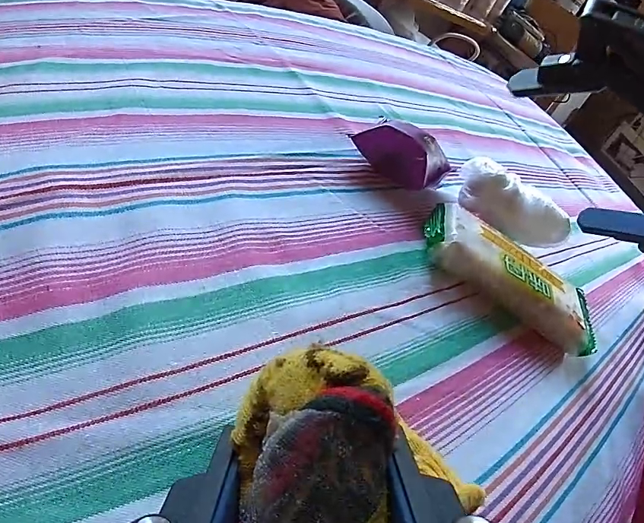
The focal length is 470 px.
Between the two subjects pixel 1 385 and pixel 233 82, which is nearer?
pixel 1 385

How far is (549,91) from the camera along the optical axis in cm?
19.7

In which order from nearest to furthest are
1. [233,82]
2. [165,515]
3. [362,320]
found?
1. [165,515]
2. [362,320]
3. [233,82]

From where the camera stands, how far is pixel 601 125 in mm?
2292

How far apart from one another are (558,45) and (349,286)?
7.207 ft

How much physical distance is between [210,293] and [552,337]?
0.174 metres

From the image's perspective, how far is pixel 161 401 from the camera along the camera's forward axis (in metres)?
0.122

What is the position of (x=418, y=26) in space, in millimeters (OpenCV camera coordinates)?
(255, -626, 1112)

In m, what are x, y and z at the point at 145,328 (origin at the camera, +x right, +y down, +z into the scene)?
(-0.055, 0.020, 0.137)

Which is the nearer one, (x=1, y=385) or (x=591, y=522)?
(x=1, y=385)

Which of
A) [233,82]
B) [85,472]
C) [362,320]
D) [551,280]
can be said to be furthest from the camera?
[233,82]

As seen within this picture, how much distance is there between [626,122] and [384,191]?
276.8cm

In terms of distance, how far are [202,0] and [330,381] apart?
416 mm

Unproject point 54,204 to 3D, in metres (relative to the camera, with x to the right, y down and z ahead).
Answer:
(-0.099, -0.024, 0.153)

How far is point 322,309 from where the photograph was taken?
6.92 inches

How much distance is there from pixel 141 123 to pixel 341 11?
592 millimetres

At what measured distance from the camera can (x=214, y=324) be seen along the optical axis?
0.492 ft

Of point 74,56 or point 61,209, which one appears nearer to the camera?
point 61,209

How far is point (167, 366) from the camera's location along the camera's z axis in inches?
5.17

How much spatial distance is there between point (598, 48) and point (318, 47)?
29.1 centimetres

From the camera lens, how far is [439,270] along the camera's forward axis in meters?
0.228

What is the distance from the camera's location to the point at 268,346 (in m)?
0.153

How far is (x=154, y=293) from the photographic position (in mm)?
147
